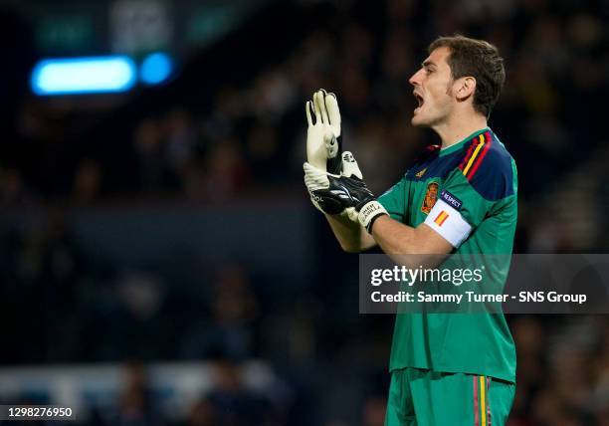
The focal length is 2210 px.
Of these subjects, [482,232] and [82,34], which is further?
[82,34]

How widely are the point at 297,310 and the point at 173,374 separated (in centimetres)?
172

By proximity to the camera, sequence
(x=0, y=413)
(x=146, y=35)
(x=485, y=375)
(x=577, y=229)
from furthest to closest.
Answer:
(x=146, y=35) → (x=577, y=229) → (x=0, y=413) → (x=485, y=375)

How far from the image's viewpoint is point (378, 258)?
15375mm

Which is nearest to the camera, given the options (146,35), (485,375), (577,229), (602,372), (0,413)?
(485,375)

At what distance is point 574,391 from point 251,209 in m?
9.02

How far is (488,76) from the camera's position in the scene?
9359mm

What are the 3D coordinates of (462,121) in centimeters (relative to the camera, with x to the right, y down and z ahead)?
(67, -39, 936)

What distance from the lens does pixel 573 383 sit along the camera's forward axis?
17141mm

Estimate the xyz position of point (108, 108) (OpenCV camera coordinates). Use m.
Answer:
(-3.66, -1.94, 41.25)

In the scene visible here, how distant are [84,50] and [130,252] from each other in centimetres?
1564

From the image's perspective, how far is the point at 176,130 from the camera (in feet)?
91.9

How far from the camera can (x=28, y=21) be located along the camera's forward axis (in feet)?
137

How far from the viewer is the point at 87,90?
40844mm

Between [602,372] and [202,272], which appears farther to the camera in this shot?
[202,272]

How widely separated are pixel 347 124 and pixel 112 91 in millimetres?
17717

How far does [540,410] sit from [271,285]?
27.0ft

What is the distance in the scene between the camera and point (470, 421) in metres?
8.62

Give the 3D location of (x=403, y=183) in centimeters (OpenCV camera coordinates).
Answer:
(44, -13, 983)

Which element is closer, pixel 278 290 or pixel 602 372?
pixel 602 372

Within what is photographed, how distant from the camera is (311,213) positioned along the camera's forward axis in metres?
23.7

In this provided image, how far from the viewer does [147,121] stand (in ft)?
98.6

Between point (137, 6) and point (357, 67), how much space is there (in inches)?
642
